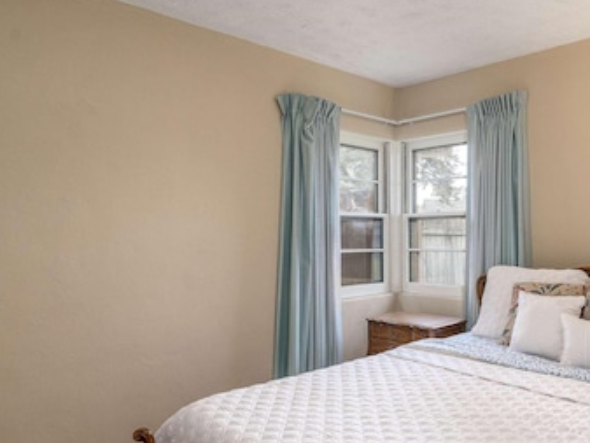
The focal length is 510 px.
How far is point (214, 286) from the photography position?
319cm

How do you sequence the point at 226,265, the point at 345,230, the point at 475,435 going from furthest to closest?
the point at 345,230, the point at 226,265, the point at 475,435

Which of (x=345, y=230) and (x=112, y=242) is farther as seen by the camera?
(x=345, y=230)

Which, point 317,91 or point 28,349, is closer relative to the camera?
point 28,349

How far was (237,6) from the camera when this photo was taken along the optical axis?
2.85 meters

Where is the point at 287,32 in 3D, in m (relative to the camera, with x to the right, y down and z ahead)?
(-0.02, -1.13, 3.16)

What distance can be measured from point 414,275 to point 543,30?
207 centimetres

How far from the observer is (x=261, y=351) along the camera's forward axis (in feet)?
11.0

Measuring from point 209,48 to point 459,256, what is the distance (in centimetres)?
224

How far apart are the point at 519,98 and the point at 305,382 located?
2327 mm

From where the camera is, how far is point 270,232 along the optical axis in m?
3.42

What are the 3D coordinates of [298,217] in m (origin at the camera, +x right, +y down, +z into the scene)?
(0.04, -0.02, 3.43)

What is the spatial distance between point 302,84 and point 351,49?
0.43 metres

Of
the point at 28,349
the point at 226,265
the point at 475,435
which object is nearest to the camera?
the point at 475,435

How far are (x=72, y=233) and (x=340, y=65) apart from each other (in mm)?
2063

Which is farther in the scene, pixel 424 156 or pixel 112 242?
pixel 424 156

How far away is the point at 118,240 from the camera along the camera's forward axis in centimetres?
287

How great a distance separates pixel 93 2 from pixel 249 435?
2284 mm

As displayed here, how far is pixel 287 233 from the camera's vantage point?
3.43m

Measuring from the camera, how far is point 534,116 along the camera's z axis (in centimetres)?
315

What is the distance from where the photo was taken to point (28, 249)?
8.66 ft

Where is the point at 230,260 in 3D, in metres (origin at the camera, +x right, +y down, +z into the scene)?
(-0.37, 0.24, 3.25)

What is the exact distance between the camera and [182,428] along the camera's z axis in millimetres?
1880
